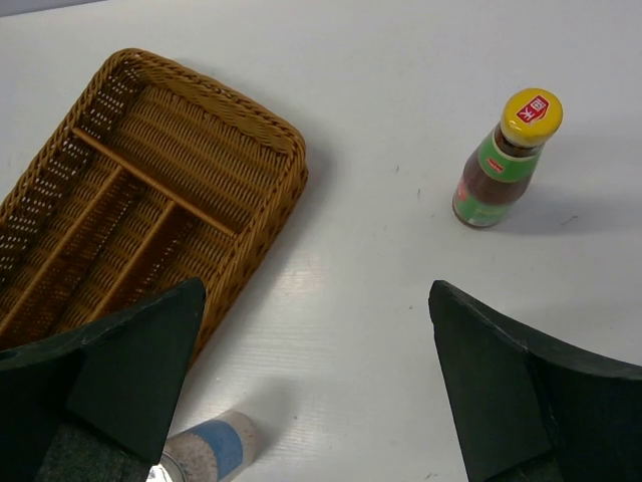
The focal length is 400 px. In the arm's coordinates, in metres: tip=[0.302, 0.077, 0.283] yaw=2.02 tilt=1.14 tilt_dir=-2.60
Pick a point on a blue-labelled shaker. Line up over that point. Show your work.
Blue-labelled shaker: at (206, 450)
Where the gripper would land: (381, 322)
Error right in the image ≈ -0.128 m
Error up in the image ≈ -0.102 m
Image right, in the arm's axes = (cos(yaw), sin(yaw)) = (cos(2.02), sin(2.02)) = (-0.434, 0.901)
Image up, in the arm's axes = (-sin(yaw), cos(yaw)) = (-0.901, -0.434)
Move = error right × image right + error up × image up = -0.128 × (-0.434, 0.901) + (-0.102) × (-0.901, -0.434) = (0.147, -0.071) m
New position = tip + move = (0.302, 0.077) + (0.147, -0.071) = (0.449, 0.006) m
Length of the move = √(0.147² + (-0.071)²) = 0.163 m
Lined up before moving (within 0.02 m)? 0.163 ≥ 0.02, so no
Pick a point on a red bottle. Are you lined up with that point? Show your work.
Red bottle: at (505, 161)
Where the gripper would land: (381, 322)
Error right in the image ≈ 0.101 m
Error up in the image ≈ 0.099 m
Image right, in the arm's axes = (cos(yaw), sin(yaw)) = (cos(2.02), sin(2.02)) = (-0.434, 0.901)
Image up, in the arm's axes = (-sin(yaw), cos(yaw)) = (-0.901, -0.434)
Move = error right × image right + error up × image up = 0.101 × (-0.434, 0.901) + 0.099 × (-0.901, -0.434) = (-0.133, 0.048) m
New position = tip + move = (0.302, 0.077) + (-0.133, 0.048) = (0.169, 0.125) m
Length of the move = √((-0.133)² + 0.048²) = 0.141 m
Lined up (within 0.02 m)? 0.141 ≥ 0.02, so no
